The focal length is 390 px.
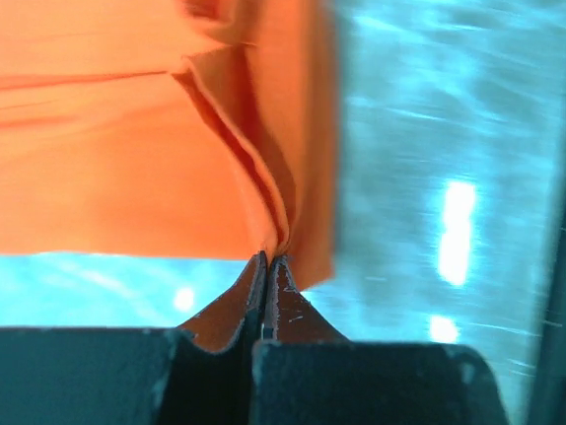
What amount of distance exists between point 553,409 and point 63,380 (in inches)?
9.52

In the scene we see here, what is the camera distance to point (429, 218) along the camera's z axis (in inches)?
7.66

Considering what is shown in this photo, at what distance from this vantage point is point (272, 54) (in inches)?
7.59

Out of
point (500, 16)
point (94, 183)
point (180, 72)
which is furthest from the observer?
point (94, 183)

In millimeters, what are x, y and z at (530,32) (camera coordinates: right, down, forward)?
(111, -81, 173)

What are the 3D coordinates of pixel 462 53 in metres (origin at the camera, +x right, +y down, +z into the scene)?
(0.084, -0.074, 0.180)

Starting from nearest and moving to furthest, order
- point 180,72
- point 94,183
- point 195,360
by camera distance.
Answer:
point 195,360 → point 180,72 → point 94,183

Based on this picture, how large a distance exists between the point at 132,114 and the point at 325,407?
0.22 meters

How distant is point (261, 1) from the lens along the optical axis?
19.1cm

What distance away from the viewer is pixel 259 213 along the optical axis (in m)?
0.20

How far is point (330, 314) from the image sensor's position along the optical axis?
0.701ft

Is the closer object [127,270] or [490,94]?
[490,94]

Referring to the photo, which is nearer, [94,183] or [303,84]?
[303,84]

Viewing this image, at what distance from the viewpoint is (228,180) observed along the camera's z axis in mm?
212

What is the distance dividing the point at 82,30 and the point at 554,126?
0.25m

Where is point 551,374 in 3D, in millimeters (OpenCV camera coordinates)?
(136, 82, 191)

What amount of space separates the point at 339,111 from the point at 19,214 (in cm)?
20.9

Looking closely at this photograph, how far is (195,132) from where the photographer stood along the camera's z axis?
0.21 metres

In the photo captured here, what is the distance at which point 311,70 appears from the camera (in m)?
0.19

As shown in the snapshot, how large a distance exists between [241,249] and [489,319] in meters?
0.14

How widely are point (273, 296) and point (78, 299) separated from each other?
202 mm

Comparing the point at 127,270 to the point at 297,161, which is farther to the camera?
the point at 127,270

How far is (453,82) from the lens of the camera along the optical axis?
0.600 feet
